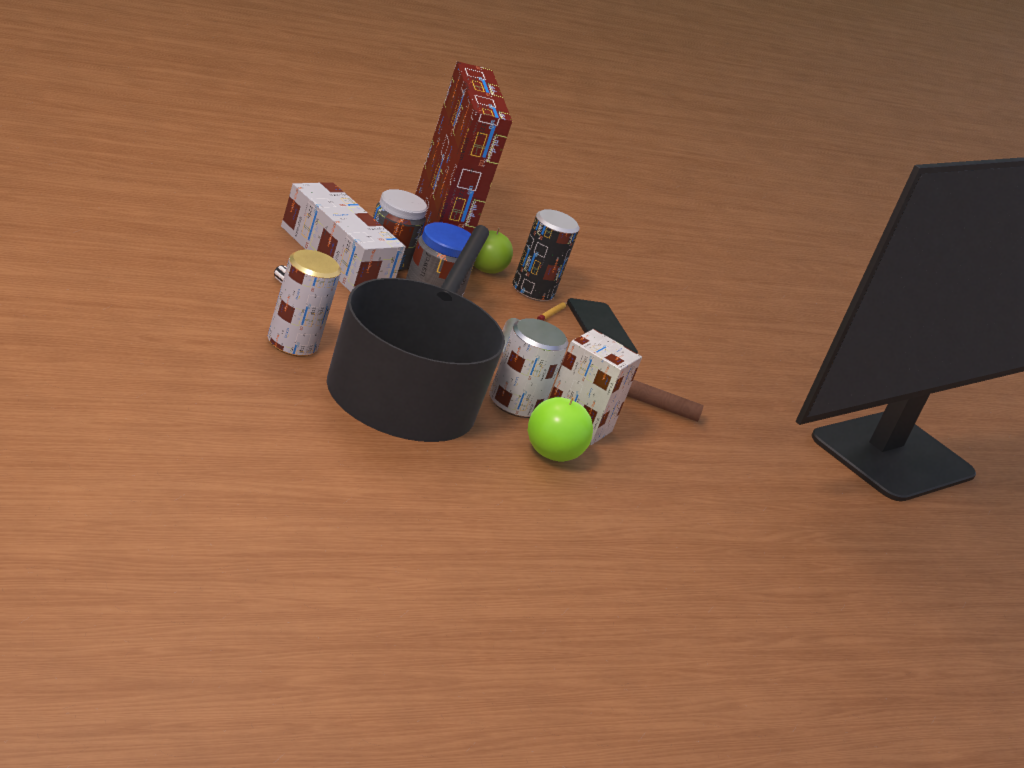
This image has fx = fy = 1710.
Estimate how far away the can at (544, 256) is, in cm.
249.1
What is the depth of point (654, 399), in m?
2.328
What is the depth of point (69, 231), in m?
2.250
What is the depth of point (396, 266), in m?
2.376
